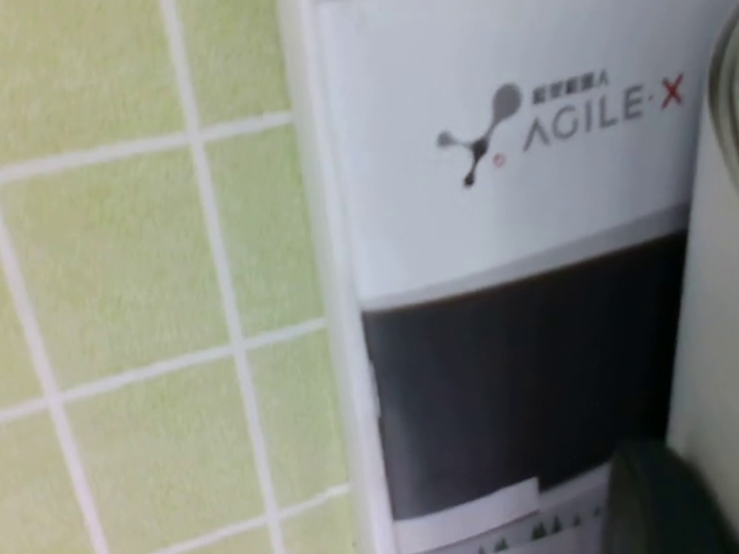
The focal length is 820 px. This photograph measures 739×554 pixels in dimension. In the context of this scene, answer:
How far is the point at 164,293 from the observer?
19.2cm

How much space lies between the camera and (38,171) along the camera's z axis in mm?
173

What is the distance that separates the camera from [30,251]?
0.18m

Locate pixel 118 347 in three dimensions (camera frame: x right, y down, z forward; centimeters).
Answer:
(-5.9, 1.7, 19.3)

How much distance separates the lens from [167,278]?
0.19 m

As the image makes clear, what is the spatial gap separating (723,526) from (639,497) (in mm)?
10

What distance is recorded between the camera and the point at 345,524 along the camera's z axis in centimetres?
23.6

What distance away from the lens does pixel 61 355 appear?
189mm

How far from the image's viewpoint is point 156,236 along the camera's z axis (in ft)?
0.61

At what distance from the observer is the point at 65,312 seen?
186 millimetres

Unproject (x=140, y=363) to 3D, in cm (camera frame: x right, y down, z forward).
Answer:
(-5.5, 2.1, 19.6)

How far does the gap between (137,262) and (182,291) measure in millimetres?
13

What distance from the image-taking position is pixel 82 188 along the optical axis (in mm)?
177

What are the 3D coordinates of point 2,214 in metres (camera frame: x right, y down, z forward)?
(-0.078, -0.013, 0.173)

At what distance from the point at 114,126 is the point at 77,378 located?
6.0 cm

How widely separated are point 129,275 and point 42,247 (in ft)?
0.06

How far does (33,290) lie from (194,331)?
3.7 cm
